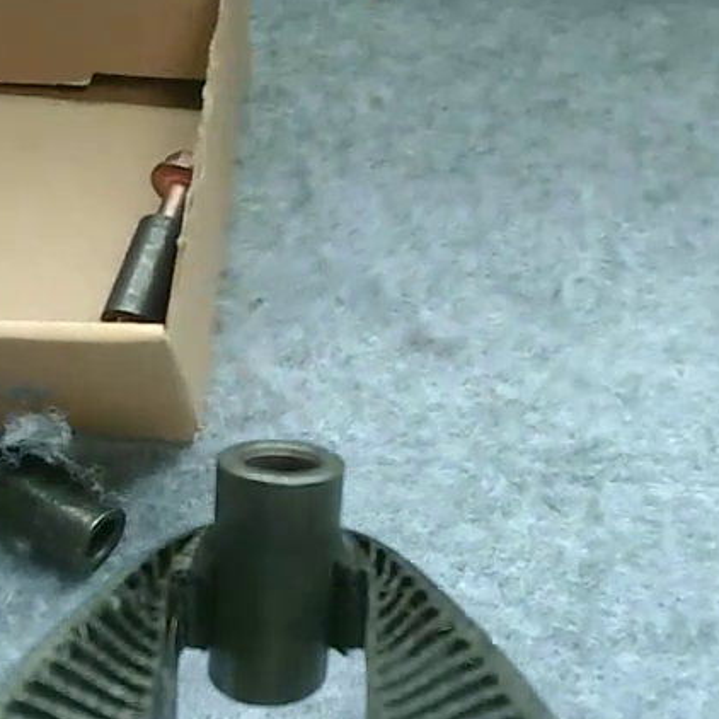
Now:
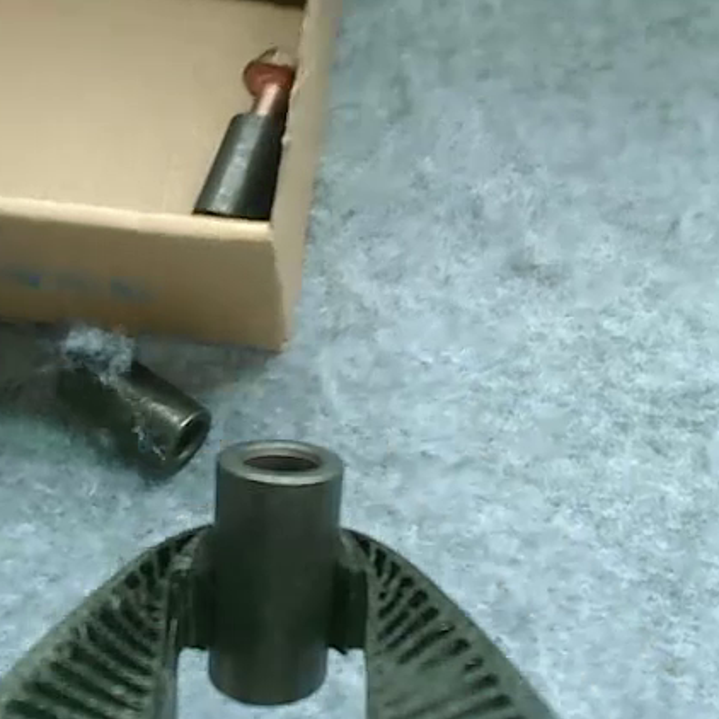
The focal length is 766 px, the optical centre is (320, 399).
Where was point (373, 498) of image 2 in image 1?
hidden
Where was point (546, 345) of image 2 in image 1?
[445, 414]
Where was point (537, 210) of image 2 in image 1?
[433, 285]
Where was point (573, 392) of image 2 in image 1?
[472, 458]
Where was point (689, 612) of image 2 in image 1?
[593, 662]
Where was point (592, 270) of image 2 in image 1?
[485, 338]
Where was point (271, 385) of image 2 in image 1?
[185, 477]
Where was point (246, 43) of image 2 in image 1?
[155, 147]
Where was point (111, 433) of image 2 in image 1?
[27, 539]
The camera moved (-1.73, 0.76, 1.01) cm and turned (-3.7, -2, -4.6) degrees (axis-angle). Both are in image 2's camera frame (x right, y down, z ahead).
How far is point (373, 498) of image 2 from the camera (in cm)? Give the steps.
Same point in image 1: hidden, so can't triangulate
Depth by eye ≈ 18.7 cm
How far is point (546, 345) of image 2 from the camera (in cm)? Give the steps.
Same point in image 1: (445, 414)
Lens distortion: small
Without the rotation = (445, 414) rotated by (3.7, 2, 4.6) degrees = (473, 376)
Disparity in x = 473 − 546 = -73 px
Pixels from centre = 473 − 320 = 153 px
Depth = (focal length × move right − pixels from centre × move ahead) ÷ disparity = (766 × (-1.73) − 153 × 1.01) ÷ (-73) = (-1325.18 − 154.53) ÷ (-73) = -1479.71 ÷ (-73) = 20.3 cm
